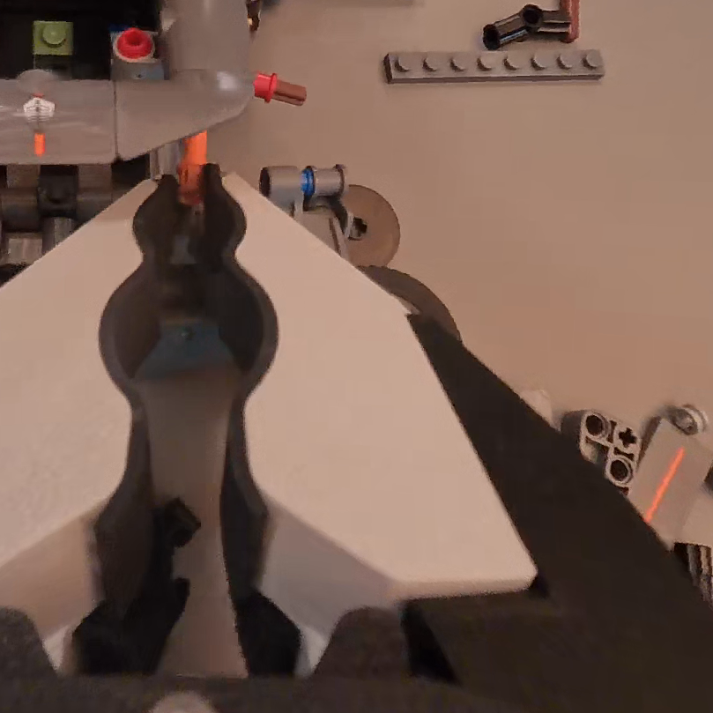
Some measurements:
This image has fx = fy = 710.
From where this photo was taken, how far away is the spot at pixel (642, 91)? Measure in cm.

22 cm.

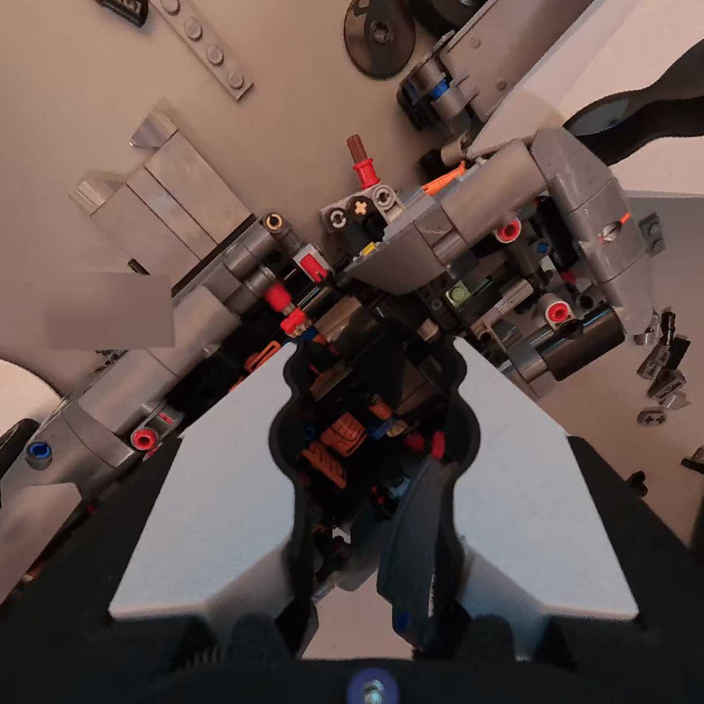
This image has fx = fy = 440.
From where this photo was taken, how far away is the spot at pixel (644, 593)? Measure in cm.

6 cm.

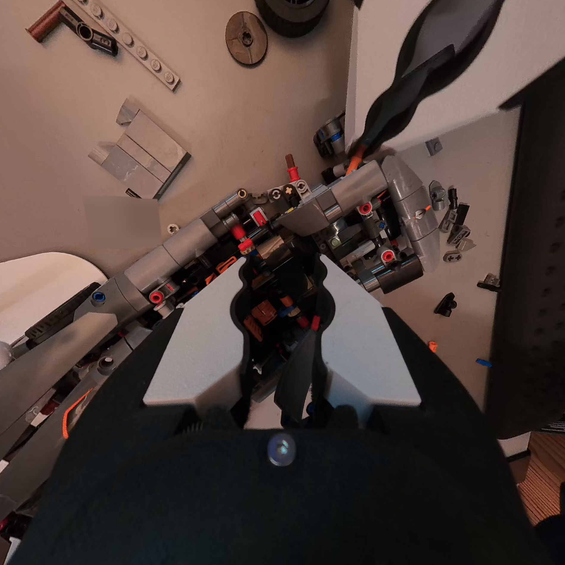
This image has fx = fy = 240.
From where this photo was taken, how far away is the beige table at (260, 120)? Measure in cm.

15 cm.

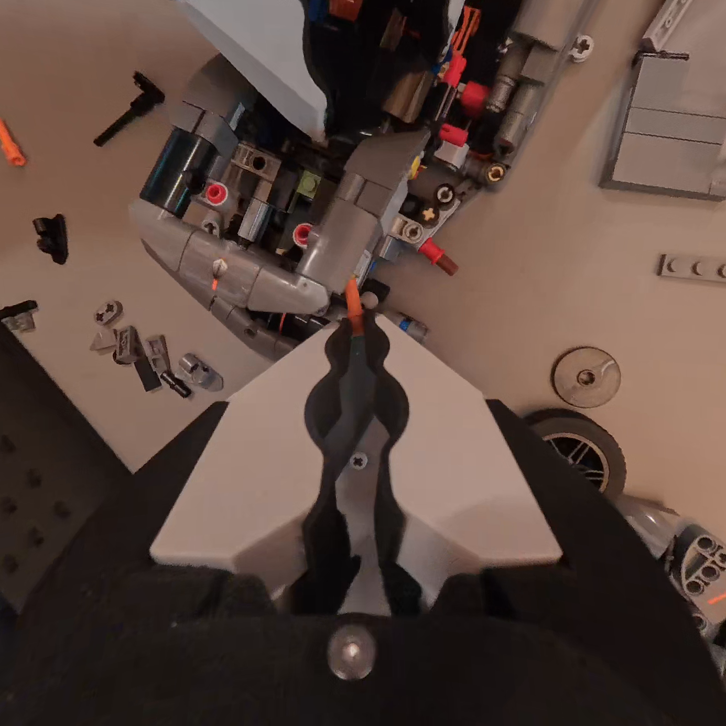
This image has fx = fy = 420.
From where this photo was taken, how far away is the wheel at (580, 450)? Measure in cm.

16 cm.

